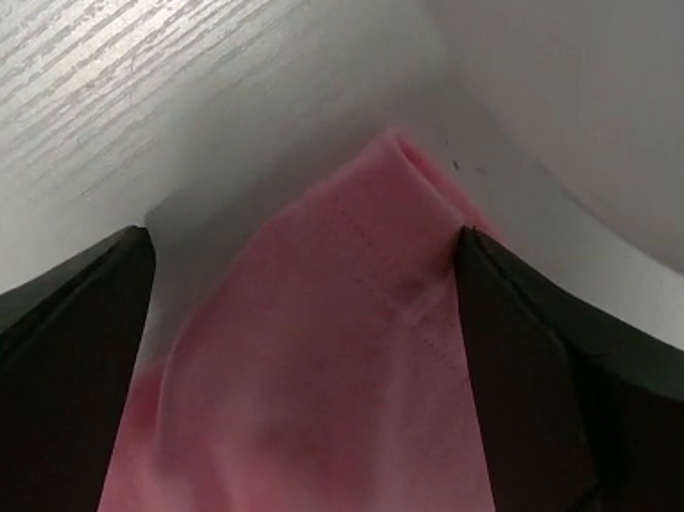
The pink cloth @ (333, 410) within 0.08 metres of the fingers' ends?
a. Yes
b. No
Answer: a.
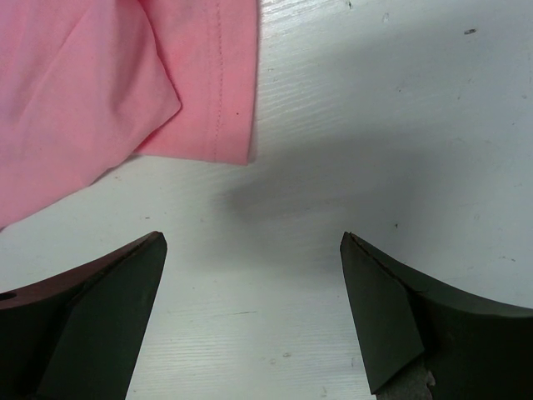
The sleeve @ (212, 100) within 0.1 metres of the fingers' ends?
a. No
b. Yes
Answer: b.
